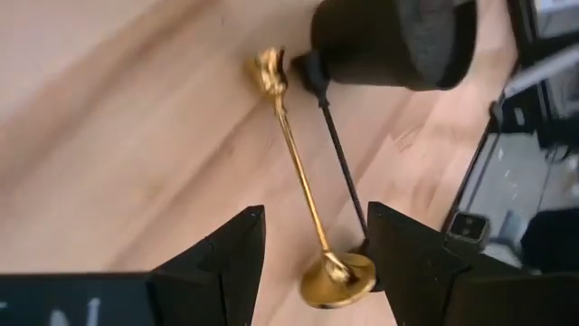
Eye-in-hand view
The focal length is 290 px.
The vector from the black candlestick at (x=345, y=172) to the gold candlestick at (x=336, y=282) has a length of 0.102 m.
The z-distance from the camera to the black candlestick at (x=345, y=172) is 0.291 m.
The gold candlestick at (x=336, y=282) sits 0.257 m from the camera.
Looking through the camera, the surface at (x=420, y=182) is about 0.409 m away.
